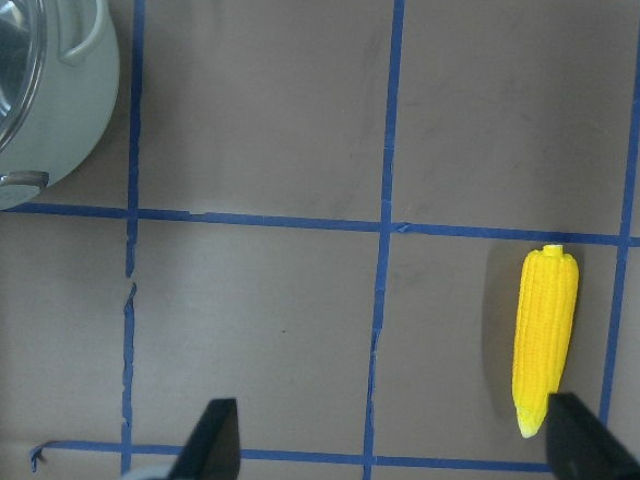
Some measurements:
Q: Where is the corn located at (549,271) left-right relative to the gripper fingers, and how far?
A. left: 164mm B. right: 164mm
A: B
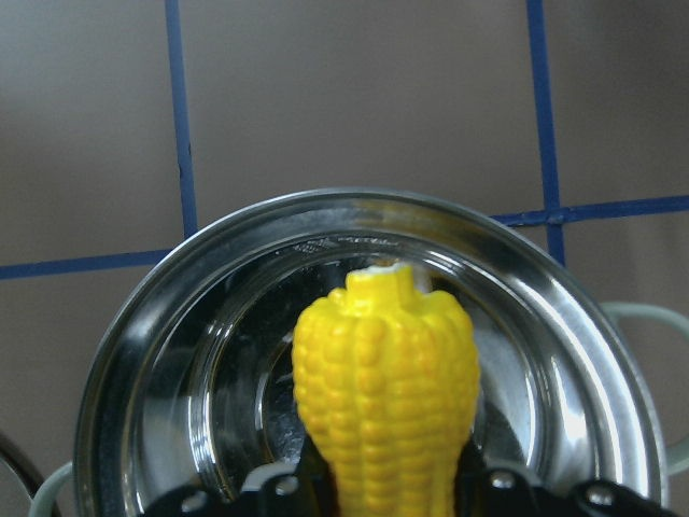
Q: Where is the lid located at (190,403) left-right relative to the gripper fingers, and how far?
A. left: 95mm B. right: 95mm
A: A
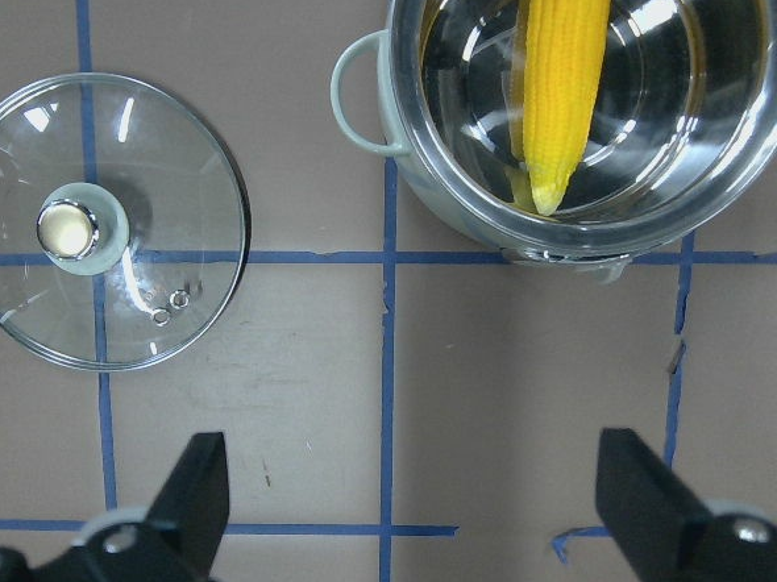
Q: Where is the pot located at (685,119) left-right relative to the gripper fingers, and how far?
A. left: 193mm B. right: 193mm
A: B
